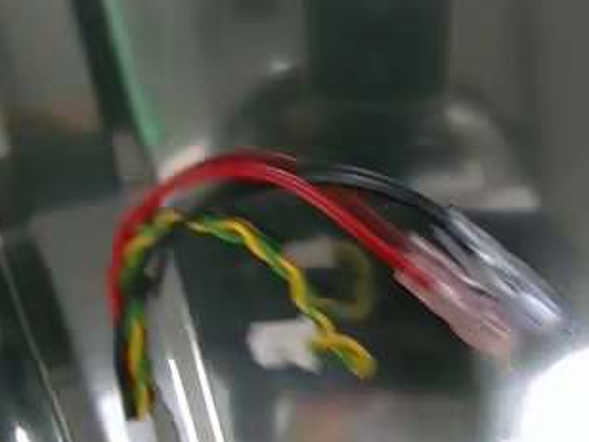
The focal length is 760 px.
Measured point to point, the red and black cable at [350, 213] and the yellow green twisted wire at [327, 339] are 23 millimeters apart.
